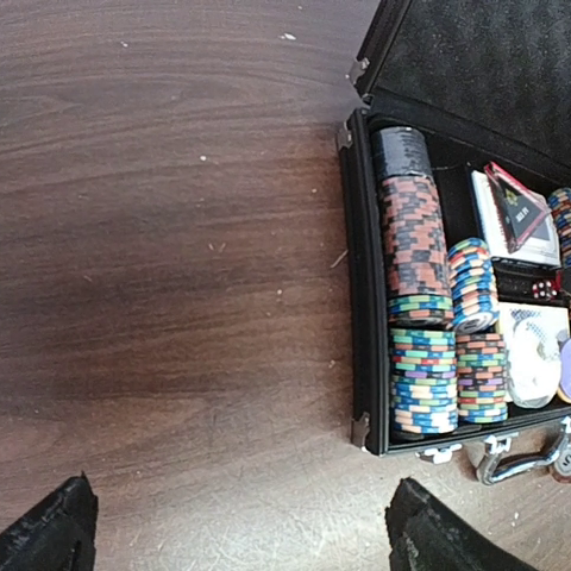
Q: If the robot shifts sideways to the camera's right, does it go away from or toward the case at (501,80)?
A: toward
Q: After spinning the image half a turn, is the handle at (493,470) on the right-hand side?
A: no
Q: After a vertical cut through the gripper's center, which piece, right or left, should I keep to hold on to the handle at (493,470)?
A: right
